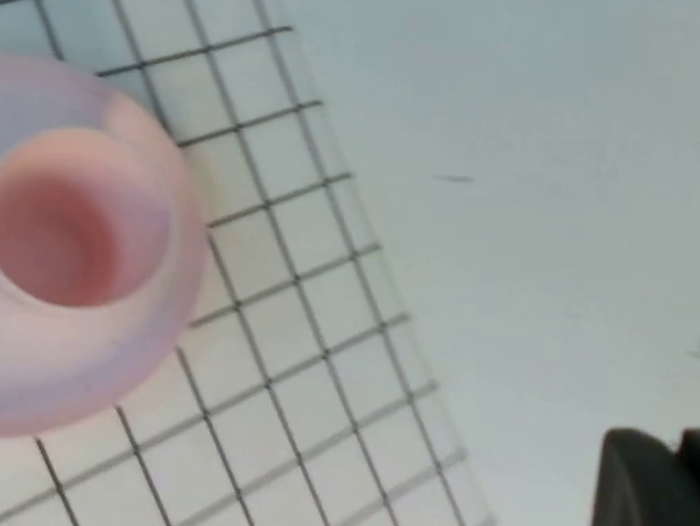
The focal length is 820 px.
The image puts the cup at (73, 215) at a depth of 442 mm.
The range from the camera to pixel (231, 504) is 472 mm.
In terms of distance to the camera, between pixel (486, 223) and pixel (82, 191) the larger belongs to pixel (486, 223).
